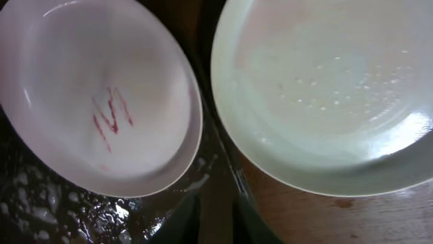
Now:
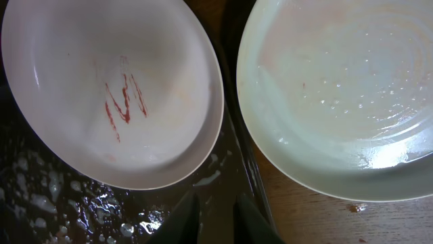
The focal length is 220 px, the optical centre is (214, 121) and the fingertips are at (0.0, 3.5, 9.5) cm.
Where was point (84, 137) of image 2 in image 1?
[77, 150]
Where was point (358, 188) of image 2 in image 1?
[344, 183]
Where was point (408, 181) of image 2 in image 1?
[392, 173]
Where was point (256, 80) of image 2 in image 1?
[234, 84]
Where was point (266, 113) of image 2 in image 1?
[246, 115]
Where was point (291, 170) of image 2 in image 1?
[275, 170]
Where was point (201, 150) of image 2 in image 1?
[187, 155]
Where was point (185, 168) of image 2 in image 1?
[173, 173]
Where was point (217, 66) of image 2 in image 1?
[193, 74]
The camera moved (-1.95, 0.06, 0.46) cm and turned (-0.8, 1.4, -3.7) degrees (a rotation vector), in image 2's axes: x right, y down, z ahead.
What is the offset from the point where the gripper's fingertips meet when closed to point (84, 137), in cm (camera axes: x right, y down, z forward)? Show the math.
Match in image 1: (77, 150)
Lens distortion: small
Corrected for the turn = (77, 150) rotated by (0.8, -1.4, 3.7) degrees = (68, 138)
Shift in x = 68 - 84 = -16 px
Pixels from centre = 68 - 214 = -146 px
Depth = (focal length × move right - pixels from centre × move ahead) / shift = (220 × (-1.95) - (-146) × 0.46) / (-16) = (-429 - (-67.16)) / (-16) = -361.84 / (-16) = 22.6 cm
Right of the camera = (x - centre x) × depth / focal length = (84 - 214) × 22.6 / 220 = -13.4 cm
Down from the camera = (y - centre y) × depth / focal length = (137 - 121) × 22.6 / 220 = 1.6 cm
Offset = (right, down, depth) - fingertips = (-13.4, 1.6, 22.6) - (0.0, 3.5, 9.5) = (-13.4, -1.9, 13.1) cm
If I closed now, would that point be between the fingertips? no
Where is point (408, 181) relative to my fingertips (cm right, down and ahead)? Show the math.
Match in image 1: (392, 173)
Lens distortion: small
Corrected for the turn = (392, 173) rotated by (0.8, -1.4, 3.7) degrees = (379, 180)
Shift in x = 379 - 408 = -29 px
Pixels from centre = 379 - 214 = 165 px
Depth = (focal length × move right - pixels from centre × move ahead) / shift = (220 × (-1.95) - 165 × 0.46) / (-29) = (-429 - 75.9) / (-29) = -504.9 / (-29) = 17.4 cm
Right of the camera ≈ 15.6 cm
Down from the camera ≈ 4.8 cm
Offset = (right, down, depth) - fingertips = (15.6, 4.8, 17.4) - (0.0, 3.5, 9.5) = (15.6, 1.3, 7.9) cm
If I closed now, would that point be between the fingertips? no
